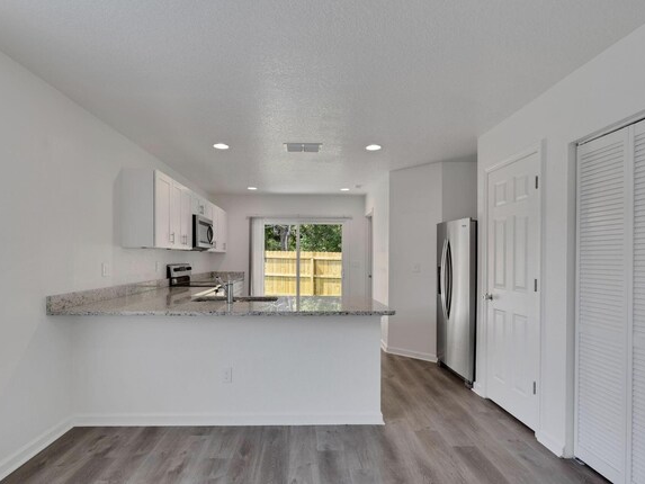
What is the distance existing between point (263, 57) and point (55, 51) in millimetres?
1097

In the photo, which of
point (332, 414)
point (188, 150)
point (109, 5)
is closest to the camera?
point (109, 5)

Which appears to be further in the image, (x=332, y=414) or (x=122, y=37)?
(x=332, y=414)

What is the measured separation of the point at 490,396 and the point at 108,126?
3922mm

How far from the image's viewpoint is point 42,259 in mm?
2603

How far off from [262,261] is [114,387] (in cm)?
436

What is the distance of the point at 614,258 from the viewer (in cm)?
212

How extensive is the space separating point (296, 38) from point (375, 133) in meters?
1.64

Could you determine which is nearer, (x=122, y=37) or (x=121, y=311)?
(x=122, y=37)

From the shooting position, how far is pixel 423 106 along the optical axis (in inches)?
114

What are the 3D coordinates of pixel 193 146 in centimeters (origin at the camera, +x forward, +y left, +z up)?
(405, 127, 93)

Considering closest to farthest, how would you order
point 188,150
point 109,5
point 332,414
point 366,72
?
point 109,5, point 366,72, point 332,414, point 188,150

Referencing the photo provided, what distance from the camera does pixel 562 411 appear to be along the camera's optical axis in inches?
97.2

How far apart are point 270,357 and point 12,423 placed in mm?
1533

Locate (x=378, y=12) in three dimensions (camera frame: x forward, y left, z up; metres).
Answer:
(1.80, -0.25, 1.02)

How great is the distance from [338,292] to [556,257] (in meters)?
4.89

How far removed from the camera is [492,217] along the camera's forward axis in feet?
11.2

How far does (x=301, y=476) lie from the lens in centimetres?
229

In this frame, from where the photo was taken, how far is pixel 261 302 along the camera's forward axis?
3.38 meters

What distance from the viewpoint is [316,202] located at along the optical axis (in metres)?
7.14

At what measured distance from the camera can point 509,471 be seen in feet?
7.62

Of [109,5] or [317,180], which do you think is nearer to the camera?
[109,5]

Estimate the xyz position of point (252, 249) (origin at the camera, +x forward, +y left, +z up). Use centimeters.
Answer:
(718, 122, -13)
